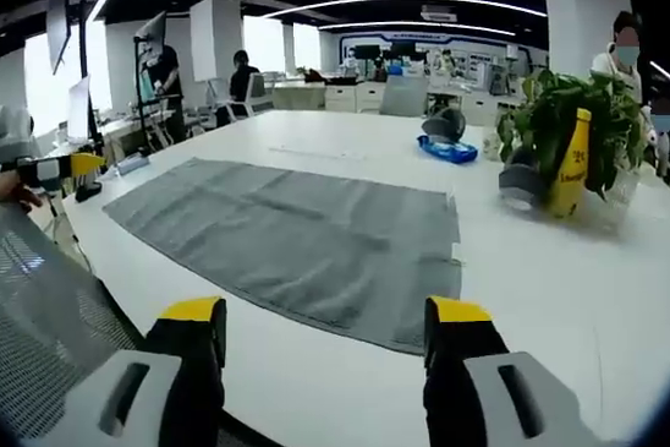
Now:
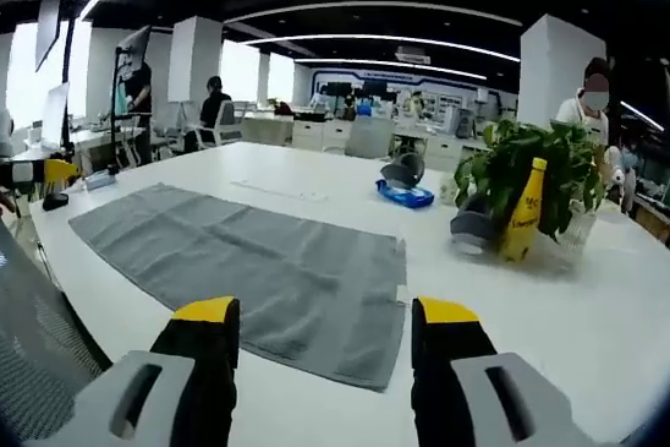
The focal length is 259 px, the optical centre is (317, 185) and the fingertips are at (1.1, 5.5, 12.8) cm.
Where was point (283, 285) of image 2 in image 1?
[331, 249]
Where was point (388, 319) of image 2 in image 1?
[444, 279]
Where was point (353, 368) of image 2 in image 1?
[410, 334]
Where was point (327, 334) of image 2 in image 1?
[380, 299]
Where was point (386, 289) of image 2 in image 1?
[440, 248]
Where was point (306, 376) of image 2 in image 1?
[359, 345]
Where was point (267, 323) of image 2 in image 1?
[316, 290]
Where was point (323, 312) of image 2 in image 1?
[375, 275]
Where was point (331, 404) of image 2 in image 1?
[383, 375]
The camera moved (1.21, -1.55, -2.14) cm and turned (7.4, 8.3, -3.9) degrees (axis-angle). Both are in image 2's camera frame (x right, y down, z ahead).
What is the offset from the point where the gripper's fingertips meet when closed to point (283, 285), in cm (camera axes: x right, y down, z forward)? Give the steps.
Match in image 1: (331, 249)
Lens distortion: small
With the camera's turn undone = (331, 249) rotated by (-7.4, -8.3, 3.9) degrees = (287, 286)
Parallax in x = 287 - 283 = 4 px, too small to triangulate
Estimated depth ~ 34.2 cm
Right of the camera ~ -4.9 cm
Down from the camera ~ 14.2 cm
From the fingertips = (right, down, depth) - fingertips = (-4.9, 14.2, 34.2) - (1.1, 5.5, 12.8) = (-6.0, 8.7, 21.4) cm
Between the fingers? no
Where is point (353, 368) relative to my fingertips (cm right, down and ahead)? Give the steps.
Match in image 1: (410, 334)
Lens distortion: too large to triangulate
Estimated depth ~ 21.9 cm
Right of the camera ~ 3.8 cm
Down from the camera ~ 19.1 cm
From the fingertips = (right, down, depth) - fingertips = (3.8, 19.1, 21.9) - (1.1, 5.5, 12.8) = (2.7, 13.6, 9.1) cm
Between the fingers? no
